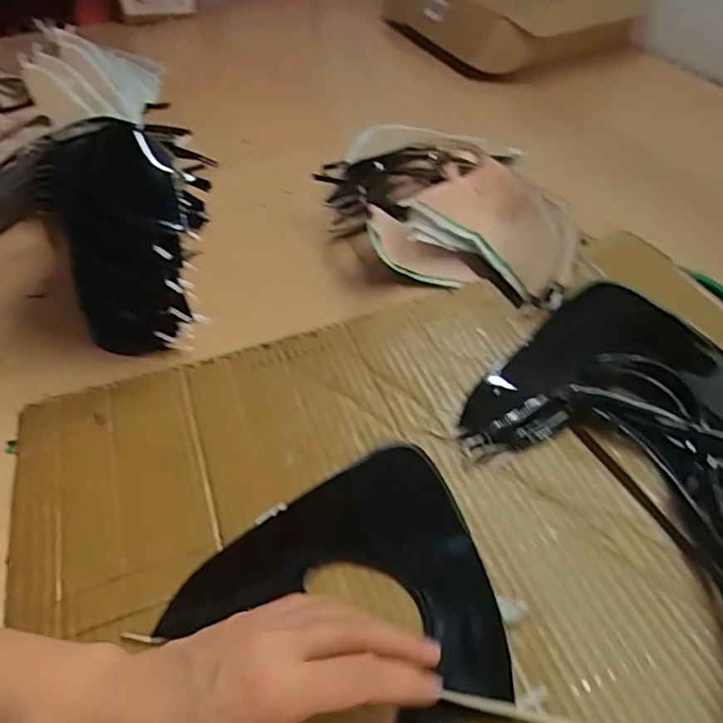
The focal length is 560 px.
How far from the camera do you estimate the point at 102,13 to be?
43.07 inches

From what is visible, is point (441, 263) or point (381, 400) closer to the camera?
point (381, 400)

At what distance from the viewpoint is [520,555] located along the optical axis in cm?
36.6

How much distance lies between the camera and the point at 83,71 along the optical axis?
0.82m

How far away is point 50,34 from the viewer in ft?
2.80

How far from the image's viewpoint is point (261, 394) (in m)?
0.47

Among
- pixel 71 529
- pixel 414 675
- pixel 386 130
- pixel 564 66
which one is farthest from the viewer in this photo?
pixel 564 66

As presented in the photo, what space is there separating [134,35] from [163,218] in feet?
2.89

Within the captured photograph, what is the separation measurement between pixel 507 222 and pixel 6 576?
1.646 feet

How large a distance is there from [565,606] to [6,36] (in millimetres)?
1384

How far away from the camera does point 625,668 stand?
12.50 inches

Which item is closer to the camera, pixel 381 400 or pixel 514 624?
pixel 514 624

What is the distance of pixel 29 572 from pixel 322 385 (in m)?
0.24

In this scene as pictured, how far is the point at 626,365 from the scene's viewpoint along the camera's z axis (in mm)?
445

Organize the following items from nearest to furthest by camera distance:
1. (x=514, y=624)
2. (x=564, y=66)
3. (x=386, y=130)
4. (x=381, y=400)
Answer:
(x=514, y=624), (x=381, y=400), (x=386, y=130), (x=564, y=66)

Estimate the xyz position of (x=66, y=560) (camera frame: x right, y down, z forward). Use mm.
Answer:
(-196, 132, 373)

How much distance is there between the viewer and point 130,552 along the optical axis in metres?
0.38

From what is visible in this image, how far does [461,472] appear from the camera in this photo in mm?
411

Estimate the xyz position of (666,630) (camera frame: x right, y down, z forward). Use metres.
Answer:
(0.181, 0.160, 0.334)

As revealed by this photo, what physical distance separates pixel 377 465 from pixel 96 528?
0.20 meters

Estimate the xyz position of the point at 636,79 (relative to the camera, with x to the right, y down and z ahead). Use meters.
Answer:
(0.503, -0.516, 1.028)

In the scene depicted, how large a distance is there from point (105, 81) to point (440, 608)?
845 millimetres

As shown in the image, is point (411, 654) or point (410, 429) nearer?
point (411, 654)
